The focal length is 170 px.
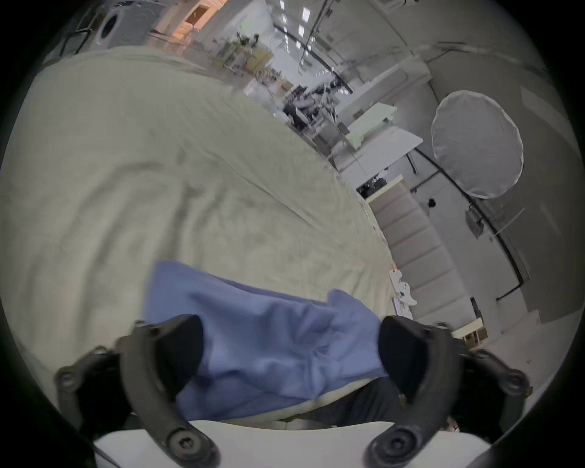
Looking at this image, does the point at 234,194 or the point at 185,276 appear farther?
the point at 234,194

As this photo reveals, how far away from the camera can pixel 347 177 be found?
3.309 meters

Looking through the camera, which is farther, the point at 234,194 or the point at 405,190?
the point at 405,190

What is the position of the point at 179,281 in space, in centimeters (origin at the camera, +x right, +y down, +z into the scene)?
(-9.6, 4.0, 12.4)

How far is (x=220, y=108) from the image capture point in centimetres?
42.1

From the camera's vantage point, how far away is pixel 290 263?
11.79 inches

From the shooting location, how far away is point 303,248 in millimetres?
352

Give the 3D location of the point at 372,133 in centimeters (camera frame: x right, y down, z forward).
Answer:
(191.1, -241.3, 339.9)

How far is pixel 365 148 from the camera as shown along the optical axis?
330.4 cm

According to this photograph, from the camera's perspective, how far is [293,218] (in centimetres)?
38.4

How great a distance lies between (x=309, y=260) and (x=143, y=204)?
0.297 meters

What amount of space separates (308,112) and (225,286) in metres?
4.575

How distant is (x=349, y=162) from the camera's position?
354.6 centimetres

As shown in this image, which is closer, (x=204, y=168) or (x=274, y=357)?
(x=274, y=357)

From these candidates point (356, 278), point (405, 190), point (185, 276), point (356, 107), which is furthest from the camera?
point (356, 107)

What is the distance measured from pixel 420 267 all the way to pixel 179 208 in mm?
1134

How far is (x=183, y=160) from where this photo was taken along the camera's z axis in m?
0.231

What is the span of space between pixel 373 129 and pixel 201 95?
14.392 ft

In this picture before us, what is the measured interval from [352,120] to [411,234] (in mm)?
5485

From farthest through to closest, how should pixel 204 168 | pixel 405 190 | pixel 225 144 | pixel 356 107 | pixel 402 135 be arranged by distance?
pixel 356 107 → pixel 402 135 → pixel 405 190 → pixel 225 144 → pixel 204 168

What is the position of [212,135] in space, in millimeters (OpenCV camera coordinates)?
(-179, -223, 322)

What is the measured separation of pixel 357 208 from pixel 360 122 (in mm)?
3969

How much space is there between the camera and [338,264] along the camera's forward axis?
431mm
